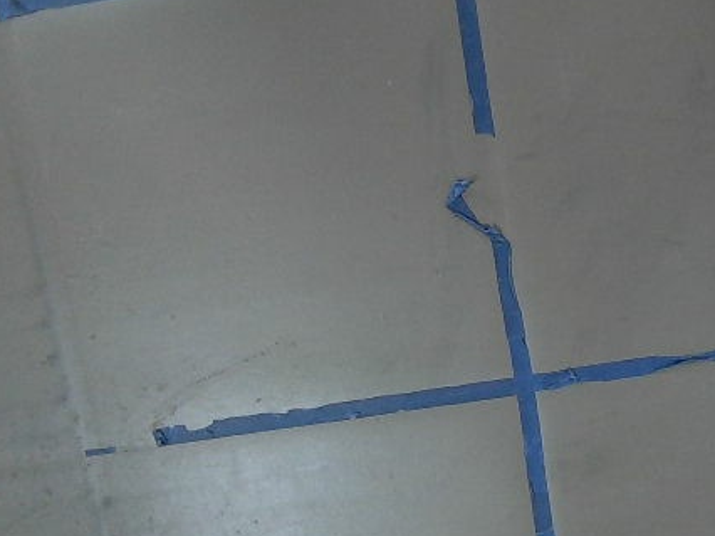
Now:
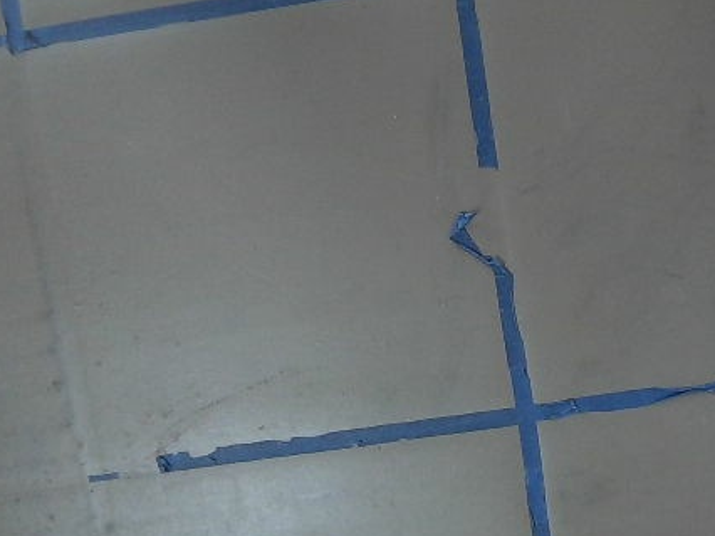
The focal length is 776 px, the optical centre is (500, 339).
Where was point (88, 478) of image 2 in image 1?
[84, 452]
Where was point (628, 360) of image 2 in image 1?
[627, 329]
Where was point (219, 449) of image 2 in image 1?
[216, 422]
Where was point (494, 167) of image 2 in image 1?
[490, 133]
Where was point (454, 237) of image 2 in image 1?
[450, 206]
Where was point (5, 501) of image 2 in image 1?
[2, 476]
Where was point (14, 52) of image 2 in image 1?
[0, 20]
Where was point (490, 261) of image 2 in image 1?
[488, 229]
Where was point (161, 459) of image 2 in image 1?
[158, 432]
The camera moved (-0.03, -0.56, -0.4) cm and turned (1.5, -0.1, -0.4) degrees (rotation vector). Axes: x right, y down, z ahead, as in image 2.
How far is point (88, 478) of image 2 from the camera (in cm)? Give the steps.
Same point in image 1: (84, 452)
Lens distortion: small
Corrected for the turn = (84, 452) rotated by (-1.5, 0.1, 0.4) degrees = (83, 470)
Disparity in y = 470 − 478 = -8 px, too small to triangulate
Depth by eye ≈ 44.1 cm
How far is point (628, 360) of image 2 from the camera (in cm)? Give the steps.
Same point in image 1: (627, 329)
Lens distortion: small
Corrected for the turn = (627, 329) rotated by (-1.5, 0.1, 0.4) degrees = (628, 350)
Disparity in y = 350 − 360 = -10 px
Pixels from centre = 350 − 339 = 11 px
Depth = (focal length × move down − pixels from centre × move ahead) ÷ disparity = (776 × (-0.56) − 11 × (-0.4)) ÷ (-10) = (-434.56 − (-4.4)) ÷ (-10) = -430.16 ÷ (-10) = 43.0 cm
